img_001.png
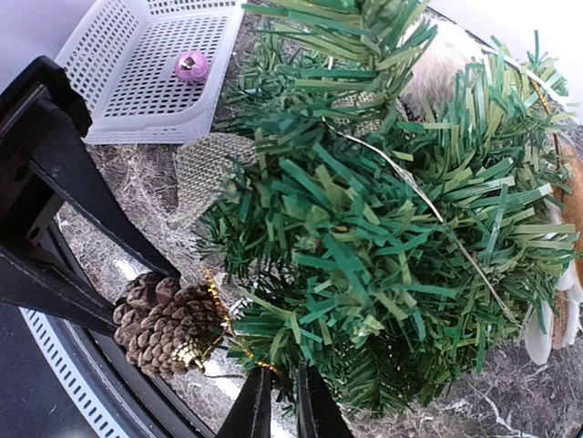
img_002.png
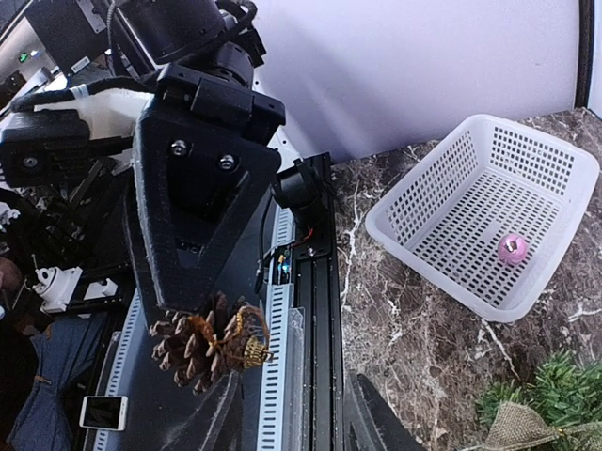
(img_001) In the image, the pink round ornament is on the left.
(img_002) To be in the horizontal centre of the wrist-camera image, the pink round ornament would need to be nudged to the left.
